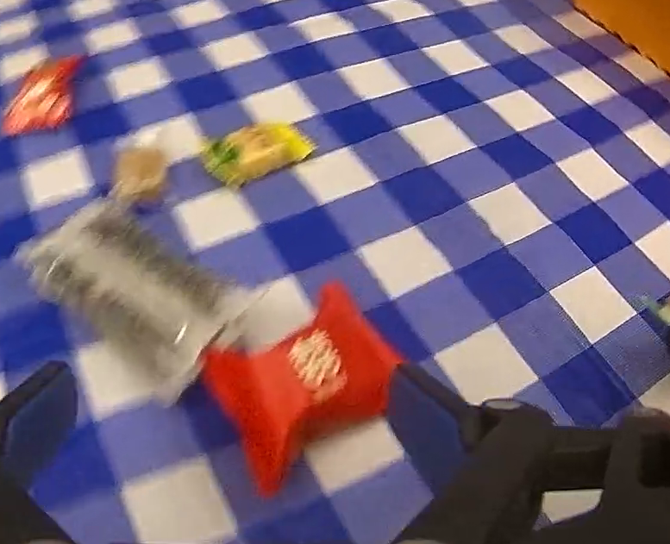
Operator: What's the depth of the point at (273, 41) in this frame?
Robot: 33.9 cm
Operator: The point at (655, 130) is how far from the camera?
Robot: 31.0 cm
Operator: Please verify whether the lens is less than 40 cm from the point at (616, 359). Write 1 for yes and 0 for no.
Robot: 1
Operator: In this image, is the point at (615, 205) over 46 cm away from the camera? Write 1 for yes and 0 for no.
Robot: 0
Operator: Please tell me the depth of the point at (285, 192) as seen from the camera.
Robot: 26.5 cm
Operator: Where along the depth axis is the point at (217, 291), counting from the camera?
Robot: 21.1 cm
